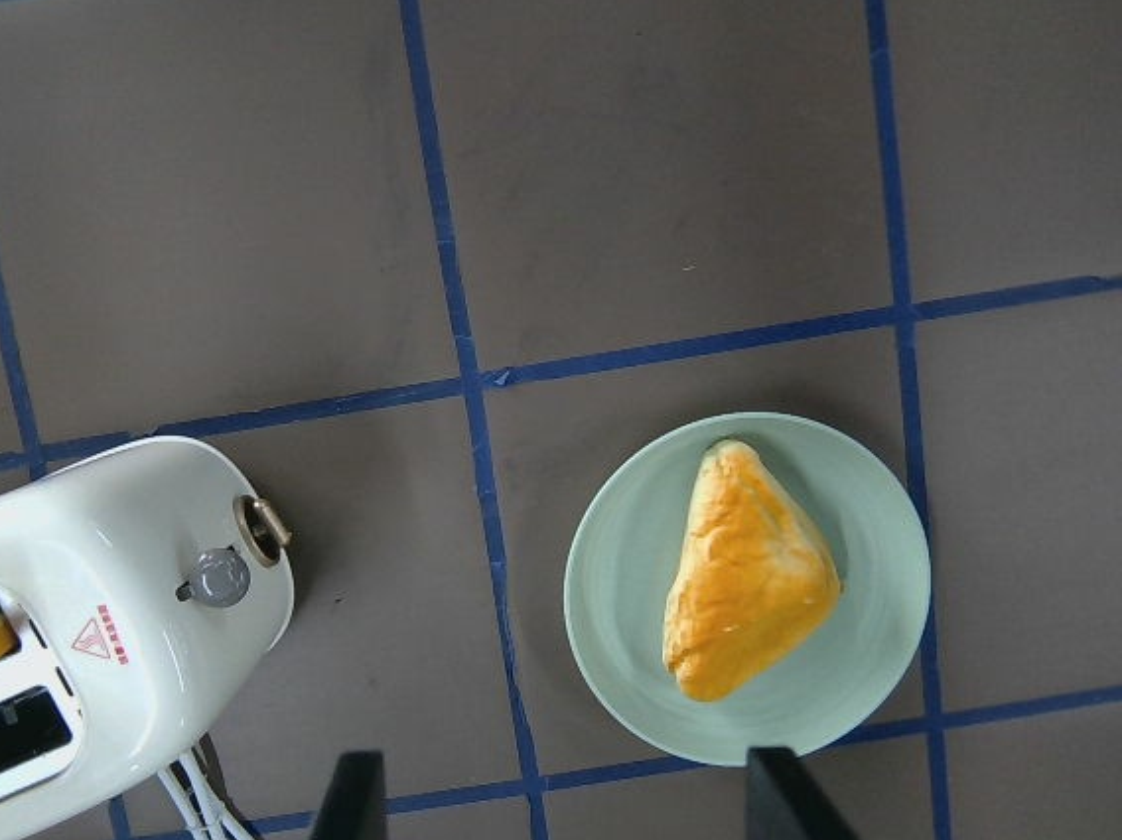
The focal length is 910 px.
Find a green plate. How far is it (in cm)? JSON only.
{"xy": [813, 697], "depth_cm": 52.6}
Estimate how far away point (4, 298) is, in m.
0.491
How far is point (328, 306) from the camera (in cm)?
49.5
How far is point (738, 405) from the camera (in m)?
0.506
